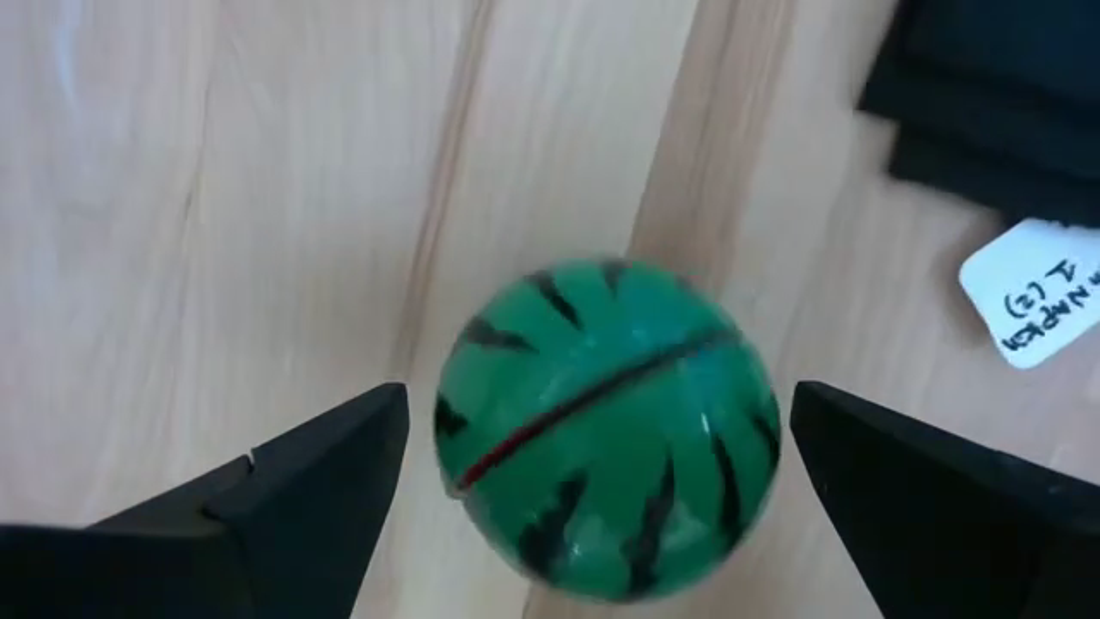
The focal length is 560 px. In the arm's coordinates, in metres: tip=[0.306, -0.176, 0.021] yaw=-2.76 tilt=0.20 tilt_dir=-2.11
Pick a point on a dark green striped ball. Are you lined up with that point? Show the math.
Dark green striped ball: at (605, 465)
Spot straight below the gripper: (606, 412)
Gap right in the image ≈ -0.008 m
Gap up in the image ≈ 0.004 m
Image right, in the arm's axes = (cos(yaw), sin(yaw)) = (cos(-2.76), sin(-2.76)) = (-0.928, -0.372)
Image up, in the arm's axes = (-sin(yaw), cos(yaw)) = (0.372, -0.928)
Move = gap right × image right + gap up × image up = -0.008 × (-0.928, -0.372) + 0.004 × (0.372, -0.928) = (0.009, -0.001) m
Goal = tip + move = (0.306, -0.176) + (0.009, -0.001) = (0.315, -0.177) m
Length of the move = √(0.009² + (-0.001)²) = 0.009 m
Lined up (within 0.02 m)? 0.009 < 0.02, so yes
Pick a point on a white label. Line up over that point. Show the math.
White label: at (1037, 294)
Spot straight below the gripper: (606, 412)
Gap right in the image ≈ 0.118 m
Gap up in the image ≈ 0.016 m
Image right, in the arm's axes = (cos(yaw), sin(yaw)) = (cos(-2.76), sin(-2.76)) = (-0.928, -0.372)
Image up, in the arm's axes = (-sin(yaw), cos(yaw)) = (0.372, -0.928)
Move = gap right × image right + gap up × image up = 0.118 × (-0.928, -0.372) + 0.016 × (0.372, -0.928) = (-0.104, -0.059) m
Goal = tip + move = (0.306, -0.176) + (-0.104, -0.059) = (0.202, -0.235) m
Length of the move = √((-0.104)² + (-0.059)²) = 0.120 m
Already lined up (within 0.02 m)? 0.120 ≥ 0.02, so no
